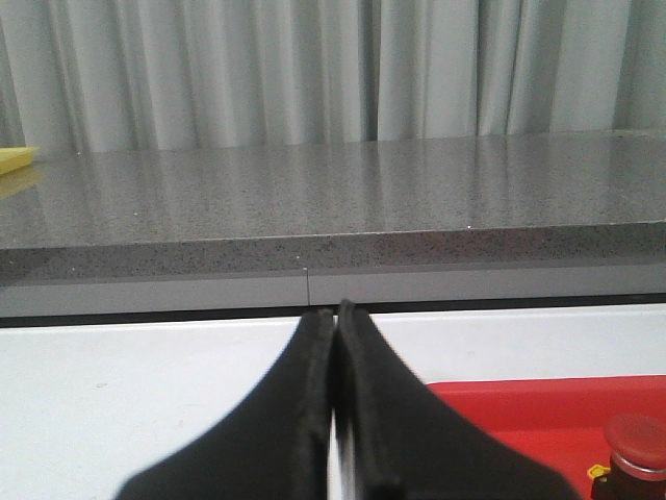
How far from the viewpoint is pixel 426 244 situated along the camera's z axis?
1.790 ft

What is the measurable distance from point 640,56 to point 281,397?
132.2cm

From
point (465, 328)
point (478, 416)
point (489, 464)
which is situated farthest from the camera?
point (465, 328)

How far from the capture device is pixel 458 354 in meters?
0.494

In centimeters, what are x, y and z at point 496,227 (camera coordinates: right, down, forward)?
(17.2, 0.1, 53.9)

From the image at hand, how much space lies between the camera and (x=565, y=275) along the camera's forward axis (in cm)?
56.4

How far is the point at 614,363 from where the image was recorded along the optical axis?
1.533 ft

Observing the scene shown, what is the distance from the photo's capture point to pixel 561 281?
56.9 cm

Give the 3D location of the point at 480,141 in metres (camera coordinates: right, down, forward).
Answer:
(0.304, -0.178, 1.063)

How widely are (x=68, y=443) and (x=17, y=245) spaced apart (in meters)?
0.266

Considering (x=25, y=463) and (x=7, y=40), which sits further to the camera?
(x=7, y=40)

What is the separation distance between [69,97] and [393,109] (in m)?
0.744

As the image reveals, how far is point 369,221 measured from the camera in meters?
0.584

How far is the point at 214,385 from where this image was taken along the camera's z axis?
18.42 inches

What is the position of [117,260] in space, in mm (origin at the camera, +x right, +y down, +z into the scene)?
(-239, 37, 565)

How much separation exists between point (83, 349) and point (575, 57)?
1099 mm

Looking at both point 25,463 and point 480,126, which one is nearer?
point 25,463

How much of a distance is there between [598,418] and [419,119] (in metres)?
0.867

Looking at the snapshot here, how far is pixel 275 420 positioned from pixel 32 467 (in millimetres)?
408

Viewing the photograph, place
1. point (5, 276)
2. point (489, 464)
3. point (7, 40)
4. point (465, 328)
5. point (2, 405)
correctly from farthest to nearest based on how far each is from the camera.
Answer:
point (7, 40) > point (5, 276) > point (465, 328) > point (2, 405) > point (489, 464)

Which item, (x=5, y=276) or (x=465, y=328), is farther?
(x=5, y=276)

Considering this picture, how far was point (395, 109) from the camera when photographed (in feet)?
3.736

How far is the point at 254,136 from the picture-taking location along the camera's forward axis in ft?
3.893
